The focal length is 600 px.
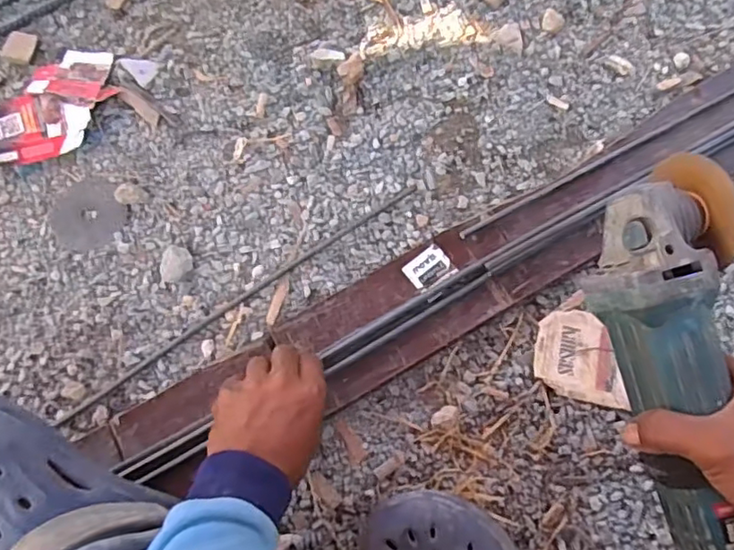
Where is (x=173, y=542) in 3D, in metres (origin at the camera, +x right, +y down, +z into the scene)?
(-0.113, 0.155, 0.357)

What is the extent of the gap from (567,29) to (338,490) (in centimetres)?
51.9

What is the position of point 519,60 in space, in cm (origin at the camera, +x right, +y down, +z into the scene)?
(16.1, -22.7, 62.2)

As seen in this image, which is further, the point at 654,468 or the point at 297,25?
the point at 297,25

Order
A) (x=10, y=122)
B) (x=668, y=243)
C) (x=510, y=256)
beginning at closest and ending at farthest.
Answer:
(x=668, y=243), (x=510, y=256), (x=10, y=122)

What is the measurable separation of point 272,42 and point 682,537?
569 mm

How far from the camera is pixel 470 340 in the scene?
1.817 ft

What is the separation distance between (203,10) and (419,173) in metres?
0.305

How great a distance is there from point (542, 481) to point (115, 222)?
0.463 metres

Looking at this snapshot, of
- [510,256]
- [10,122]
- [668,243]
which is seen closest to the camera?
[668,243]

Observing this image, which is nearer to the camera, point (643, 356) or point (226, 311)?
point (643, 356)

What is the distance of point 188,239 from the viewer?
22.88 inches

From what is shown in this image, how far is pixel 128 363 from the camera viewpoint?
557mm

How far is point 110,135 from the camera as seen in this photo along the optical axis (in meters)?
0.605

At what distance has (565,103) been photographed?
612mm

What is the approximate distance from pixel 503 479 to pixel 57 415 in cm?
39.7

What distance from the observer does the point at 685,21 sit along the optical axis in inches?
24.80

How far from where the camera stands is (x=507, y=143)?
1.974 ft

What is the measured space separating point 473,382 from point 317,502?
0.169 m

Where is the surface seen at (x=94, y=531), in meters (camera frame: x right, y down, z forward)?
(-0.181, 0.170, 0.407)

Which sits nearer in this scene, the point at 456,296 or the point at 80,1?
the point at 456,296

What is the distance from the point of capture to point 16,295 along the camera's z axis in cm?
57.1

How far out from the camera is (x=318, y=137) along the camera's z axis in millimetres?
606
